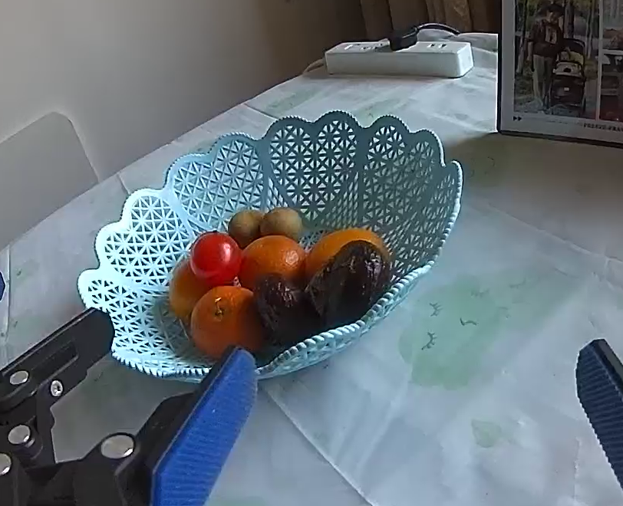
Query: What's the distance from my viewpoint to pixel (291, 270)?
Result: 0.239 m
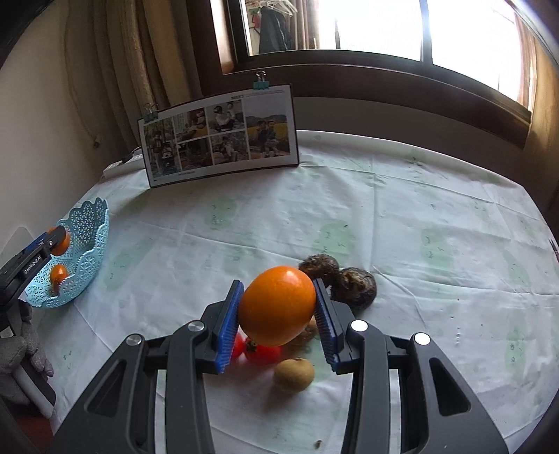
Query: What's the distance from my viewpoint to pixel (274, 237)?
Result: 0.237 m
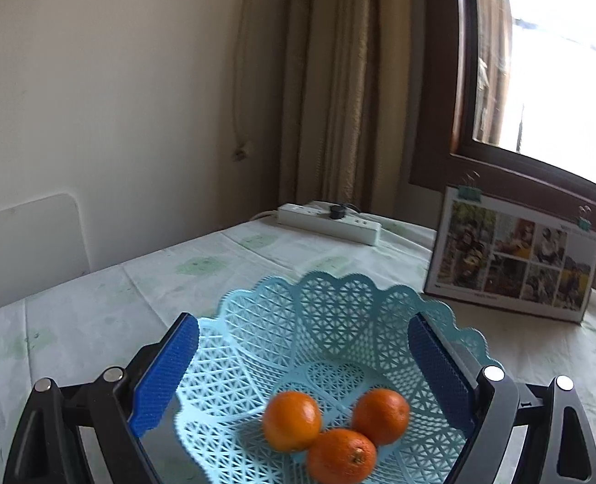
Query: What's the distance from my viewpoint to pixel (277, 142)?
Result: 0.844 m
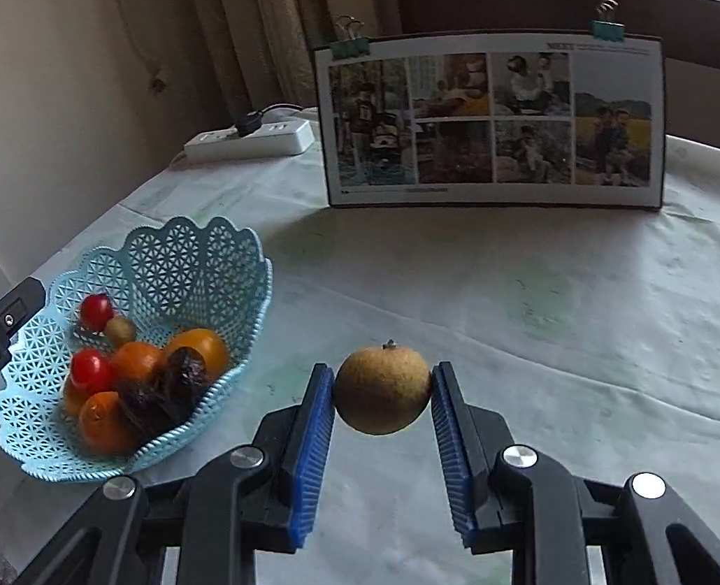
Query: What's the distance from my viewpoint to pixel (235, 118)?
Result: 0.851 m
